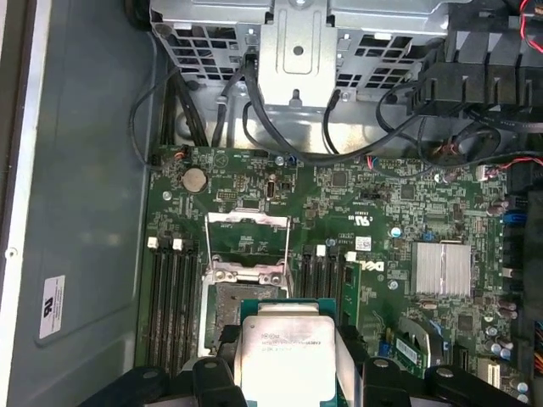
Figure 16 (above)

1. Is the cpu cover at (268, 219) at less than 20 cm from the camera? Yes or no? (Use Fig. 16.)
No
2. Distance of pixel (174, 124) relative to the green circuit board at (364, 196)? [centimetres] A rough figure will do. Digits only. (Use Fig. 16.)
18
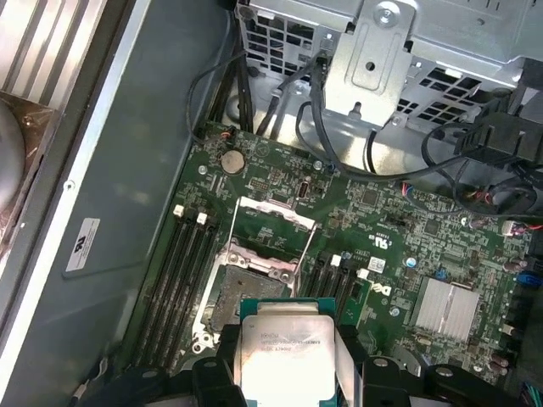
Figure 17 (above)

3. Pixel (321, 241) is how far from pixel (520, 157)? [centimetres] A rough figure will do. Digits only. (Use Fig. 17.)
15
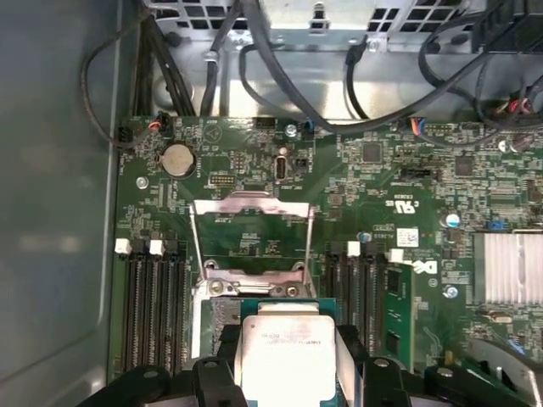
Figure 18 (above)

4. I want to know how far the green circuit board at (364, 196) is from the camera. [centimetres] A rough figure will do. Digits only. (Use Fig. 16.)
28
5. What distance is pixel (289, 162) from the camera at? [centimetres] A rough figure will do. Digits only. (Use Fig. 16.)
28
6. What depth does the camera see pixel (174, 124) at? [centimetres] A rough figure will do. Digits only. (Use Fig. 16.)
31
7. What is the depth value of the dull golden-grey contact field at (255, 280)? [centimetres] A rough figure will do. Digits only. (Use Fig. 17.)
28
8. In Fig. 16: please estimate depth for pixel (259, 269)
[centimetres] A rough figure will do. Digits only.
27
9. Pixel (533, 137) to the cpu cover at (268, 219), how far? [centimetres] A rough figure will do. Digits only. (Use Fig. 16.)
23
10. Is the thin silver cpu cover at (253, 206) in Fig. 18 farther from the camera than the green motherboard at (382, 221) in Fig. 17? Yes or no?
No
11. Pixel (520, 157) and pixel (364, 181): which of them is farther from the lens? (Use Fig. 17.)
pixel (364, 181)
